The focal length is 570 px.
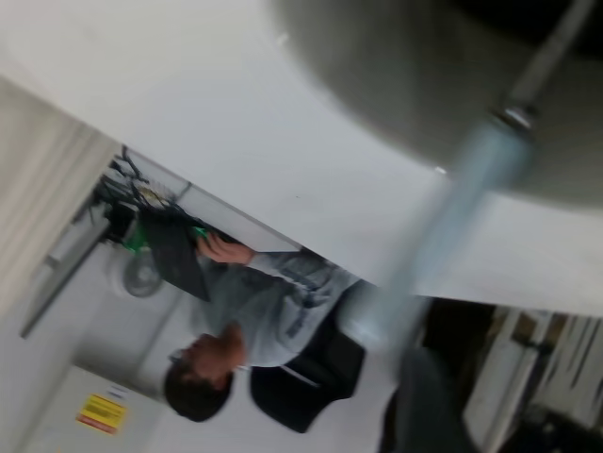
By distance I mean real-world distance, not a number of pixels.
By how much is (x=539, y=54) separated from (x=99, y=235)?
1.75 meters

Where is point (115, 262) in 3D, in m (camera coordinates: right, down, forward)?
(-0.994, 0.169, 3.154)

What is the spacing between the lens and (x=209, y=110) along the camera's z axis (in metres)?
0.45

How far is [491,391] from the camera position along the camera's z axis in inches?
62.96

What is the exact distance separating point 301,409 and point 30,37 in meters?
2.13

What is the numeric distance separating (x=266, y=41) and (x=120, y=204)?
1.87 meters

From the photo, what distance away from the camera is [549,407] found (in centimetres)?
118.5

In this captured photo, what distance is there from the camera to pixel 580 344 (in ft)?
4.01

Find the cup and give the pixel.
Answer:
(405,94)

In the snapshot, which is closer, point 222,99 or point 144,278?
point 222,99

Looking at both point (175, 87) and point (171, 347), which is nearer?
point (175, 87)

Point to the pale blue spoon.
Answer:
(452, 209)

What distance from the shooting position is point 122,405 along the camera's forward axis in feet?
10.76

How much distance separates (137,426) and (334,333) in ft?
5.04

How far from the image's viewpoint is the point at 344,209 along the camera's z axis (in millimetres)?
527

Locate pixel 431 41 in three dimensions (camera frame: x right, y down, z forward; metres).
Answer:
(0.056, -0.079, 0.238)

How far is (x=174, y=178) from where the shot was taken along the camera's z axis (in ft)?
4.06

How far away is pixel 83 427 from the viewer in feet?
10.54

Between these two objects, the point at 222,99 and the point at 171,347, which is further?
the point at 171,347

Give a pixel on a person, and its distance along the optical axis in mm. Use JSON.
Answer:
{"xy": [274, 312], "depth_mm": 1894}
